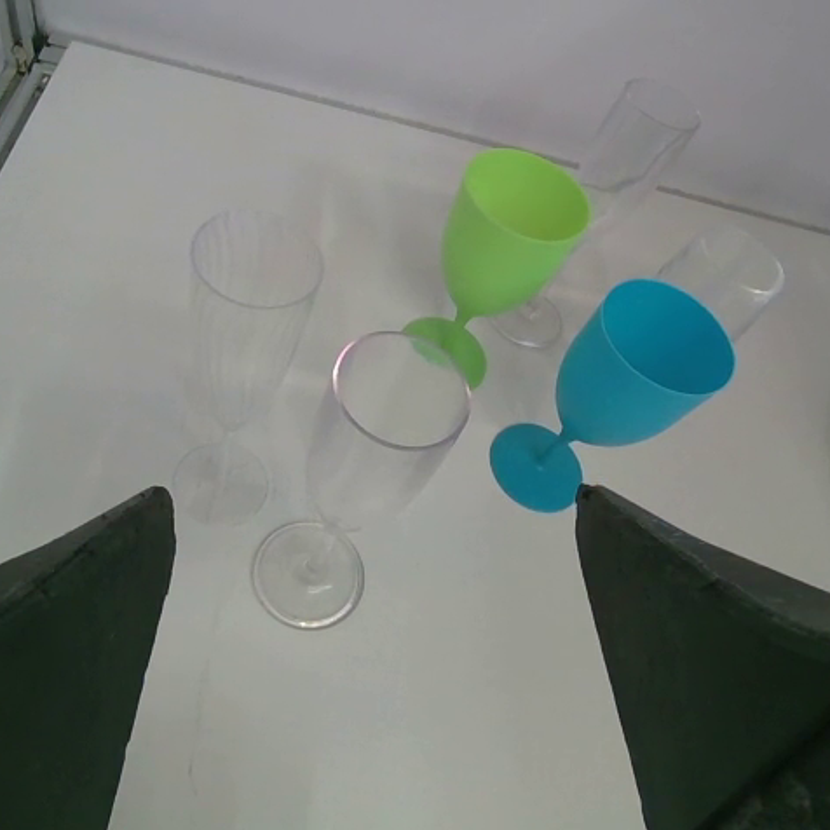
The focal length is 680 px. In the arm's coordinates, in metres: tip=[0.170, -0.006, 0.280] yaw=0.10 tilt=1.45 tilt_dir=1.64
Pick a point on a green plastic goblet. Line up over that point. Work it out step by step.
Green plastic goblet: at (520, 213)
Where the gripper would land: (257, 717)
Gap right in the image ≈ 0.133 m
Gap up in the image ≈ 0.296 m
Image right, in the arm's axes = (cos(yaw), sin(yaw)) = (cos(0.10), sin(0.10)) = (0.995, 0.100)
Image up, in the arm's axes = (-sin(yaw), cos(yaw)) = (-0.100, 0.995)
Move = gap right × image right + gap up × image up = 0.133 × (0.995, 0.100) + 0.296 × (-0.100, 0.995) = (0.103, 0.308) m
Goal = tip + move = (0.170, -0.006) + (0.103, 0.308) = (0.273, 0.302) m
Length of the move = √(0.103² + 0.308²) = 0.325 m
Already lined up (within 0.02 m)? 0.325 ≥ 0.02, so no
